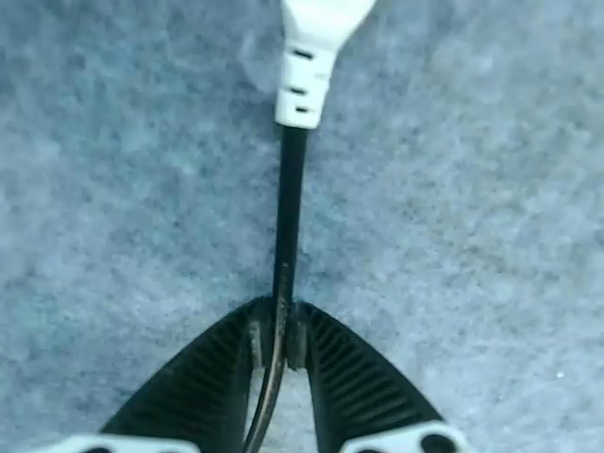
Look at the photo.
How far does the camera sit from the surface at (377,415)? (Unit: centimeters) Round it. 9 centimeters
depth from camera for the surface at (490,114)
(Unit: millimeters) 110 millimeters
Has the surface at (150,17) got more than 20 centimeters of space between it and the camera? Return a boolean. false
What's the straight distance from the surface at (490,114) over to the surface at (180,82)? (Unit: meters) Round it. 0.08 meters
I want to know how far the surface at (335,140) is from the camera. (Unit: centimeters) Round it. 11 centimeters
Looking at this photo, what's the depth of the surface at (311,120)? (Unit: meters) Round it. 0.11 meters
